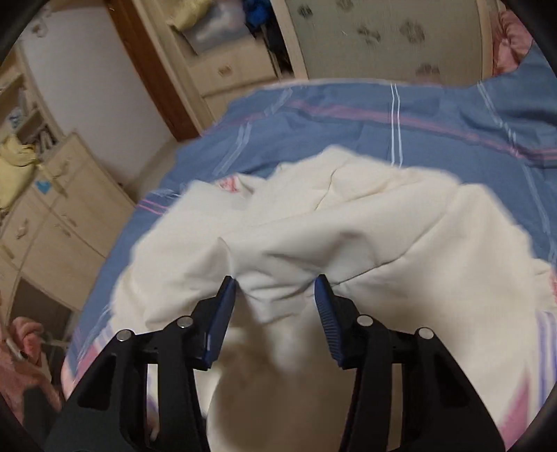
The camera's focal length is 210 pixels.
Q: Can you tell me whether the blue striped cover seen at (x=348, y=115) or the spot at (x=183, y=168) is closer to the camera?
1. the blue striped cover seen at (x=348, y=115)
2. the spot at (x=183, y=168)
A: 1. the blue striped cover seen at (x=348, y=115)
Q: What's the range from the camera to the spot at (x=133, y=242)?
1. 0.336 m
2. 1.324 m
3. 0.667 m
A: 1. 0.336 m
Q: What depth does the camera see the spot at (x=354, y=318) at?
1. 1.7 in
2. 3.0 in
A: 2. 3.0 in
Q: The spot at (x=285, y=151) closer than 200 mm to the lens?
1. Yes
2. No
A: 2. No
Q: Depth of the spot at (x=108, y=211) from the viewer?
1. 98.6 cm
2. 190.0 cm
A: 1. 98.6 cm
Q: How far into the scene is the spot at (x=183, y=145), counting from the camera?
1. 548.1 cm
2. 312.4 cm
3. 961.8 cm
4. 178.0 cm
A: 4. 178.0 cm
